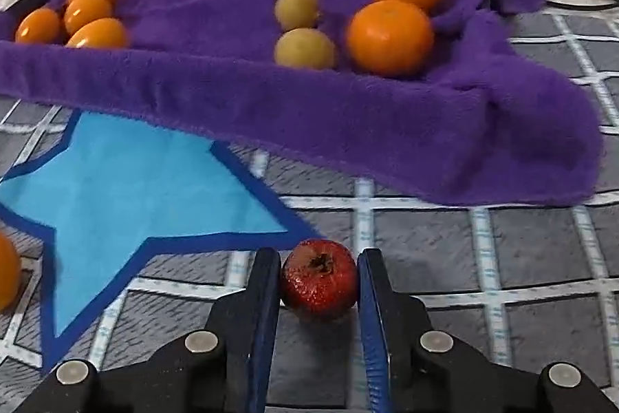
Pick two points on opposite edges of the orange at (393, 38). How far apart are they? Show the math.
Real size ≈ 4.0 cm
Endpoints: (348, 25), (430, 50)
Size in the image = √((430 − 348)² + (50 − 25)²) = 86 px
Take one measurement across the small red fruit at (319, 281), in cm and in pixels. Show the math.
Real size ≈ 2.2 cm
Endpoints: (319, 239), (319, 319)
Size in the image = 319 − 239 = 80 px
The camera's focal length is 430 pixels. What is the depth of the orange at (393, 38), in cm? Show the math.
Depth = focal length × real size / size in the image = 430 × 4.0 / 86 = 20.0 cm
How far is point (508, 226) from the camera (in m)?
0.14
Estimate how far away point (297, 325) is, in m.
0.12
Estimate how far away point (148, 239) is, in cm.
14.8
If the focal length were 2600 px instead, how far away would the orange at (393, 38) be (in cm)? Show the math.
Depth = focal length × real size / size in the image = 2600 × 4.0 / 86 = 120.9 cm
